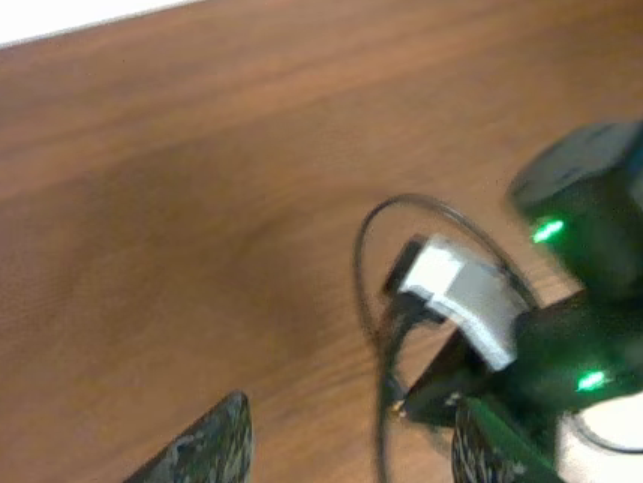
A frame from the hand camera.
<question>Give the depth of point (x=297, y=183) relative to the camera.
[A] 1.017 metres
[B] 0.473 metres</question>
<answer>B</answer>
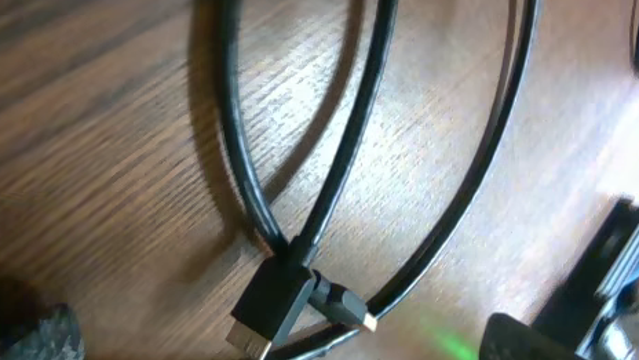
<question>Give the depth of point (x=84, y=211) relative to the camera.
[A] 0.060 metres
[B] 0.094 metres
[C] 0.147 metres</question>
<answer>B</answer>
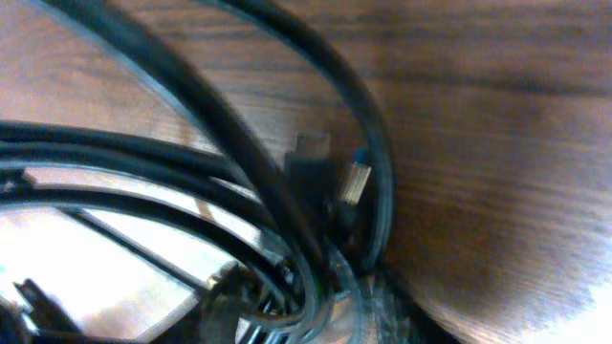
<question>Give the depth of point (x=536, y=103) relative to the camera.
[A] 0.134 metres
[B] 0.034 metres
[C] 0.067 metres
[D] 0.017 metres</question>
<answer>C</answer>
